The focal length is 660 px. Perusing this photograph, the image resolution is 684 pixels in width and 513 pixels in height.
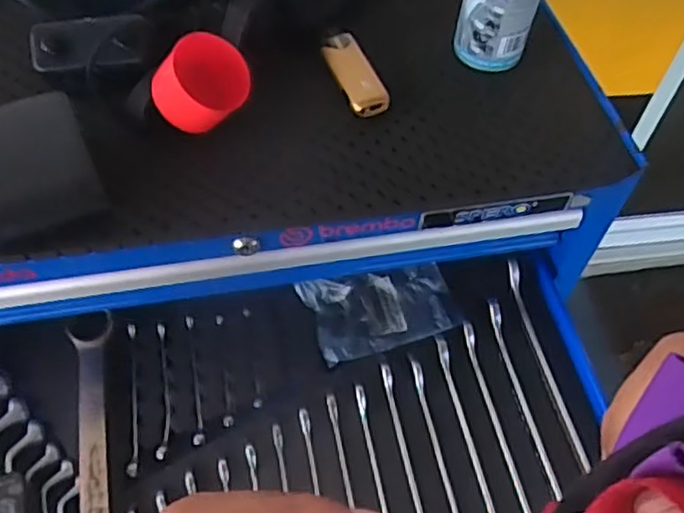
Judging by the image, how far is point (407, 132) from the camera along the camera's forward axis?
0.574 m

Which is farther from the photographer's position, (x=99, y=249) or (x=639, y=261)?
(x=639, y=261)

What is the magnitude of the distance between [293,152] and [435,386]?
243 millimetres

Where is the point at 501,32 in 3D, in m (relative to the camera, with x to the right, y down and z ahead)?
(0.141, -0.198, 0.585)

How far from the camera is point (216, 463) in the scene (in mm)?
552

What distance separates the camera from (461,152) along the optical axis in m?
0.564

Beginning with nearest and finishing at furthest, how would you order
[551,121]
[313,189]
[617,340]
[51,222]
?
[51,222] < [313,189] < [551,121] < [617,340]

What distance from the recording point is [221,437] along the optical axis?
57.0cm

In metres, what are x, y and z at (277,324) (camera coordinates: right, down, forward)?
(-0.061, 0.065, 0.636)

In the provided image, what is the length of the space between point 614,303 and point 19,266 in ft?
4.712

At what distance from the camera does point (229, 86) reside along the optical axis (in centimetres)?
52.4

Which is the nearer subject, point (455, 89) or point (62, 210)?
point (62, 210)

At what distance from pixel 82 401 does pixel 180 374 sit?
85mm

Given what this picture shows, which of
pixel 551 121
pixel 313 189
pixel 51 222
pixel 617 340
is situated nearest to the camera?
pixel 51 222

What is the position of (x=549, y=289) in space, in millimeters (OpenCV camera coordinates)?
(205, 33, 657)

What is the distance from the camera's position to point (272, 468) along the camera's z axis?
555 millimetres

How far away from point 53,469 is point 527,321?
0.440 m

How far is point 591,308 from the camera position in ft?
5.284

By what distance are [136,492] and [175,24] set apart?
0.394 m

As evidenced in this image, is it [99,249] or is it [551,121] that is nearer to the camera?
[99,249]

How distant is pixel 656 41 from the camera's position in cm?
109.3

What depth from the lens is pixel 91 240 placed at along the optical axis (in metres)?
0.494

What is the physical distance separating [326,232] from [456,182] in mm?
114
